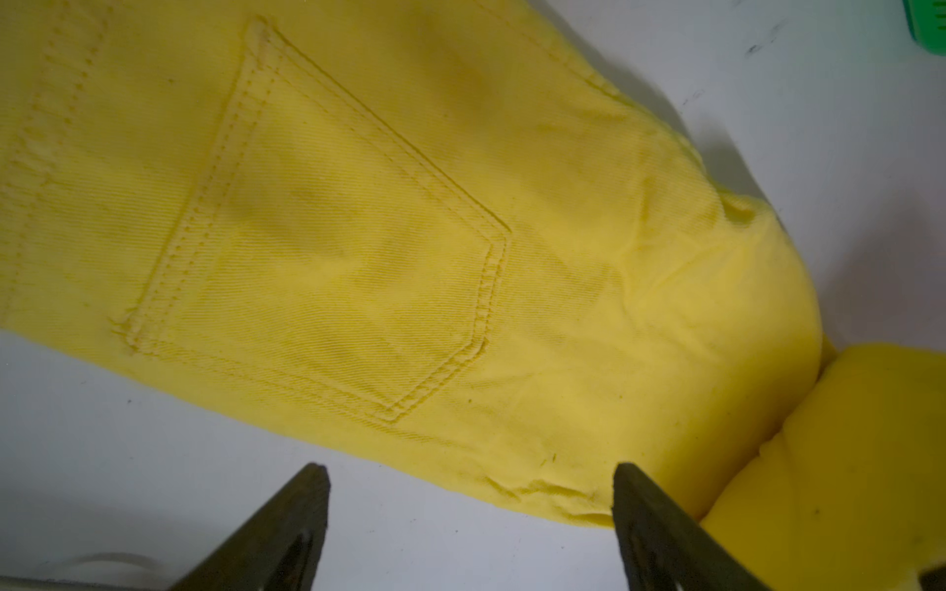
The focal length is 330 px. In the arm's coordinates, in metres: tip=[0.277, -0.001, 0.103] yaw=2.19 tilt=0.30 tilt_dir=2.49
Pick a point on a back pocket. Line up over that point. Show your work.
Back pocket: at (328, 256)
Going straight down, the gripper lands at: (421, 341)
Offset right in the image ≈ -0.037 m
Offset up in the image ≈ 0.045 m
Image right, in the arm's axes = (cos(yaw), sin(yaw)) = (cos(2.19), sin(2.19)) = (-0.580, 0.814)
Image up, in the arm's axes = (-sin(yaw), cos(yaw)) = (-0.814, -0.580)
Move = offset right × image right + offset up × image up = -0.037 × (-0.580, 0.814) + 0.045 × (-0.814, -0.580) = (-0.015, -0.056) m
New position = tip + move = (0.277, -0.001) + (-0.015, -0.056) = (0.262, -0.057) m
Length of the move = √((-0.015)² + (-0.056)²) = 0.058 m
Lined up before moving (within 0.02 m)? 0.058 ≥ 0.02, so no
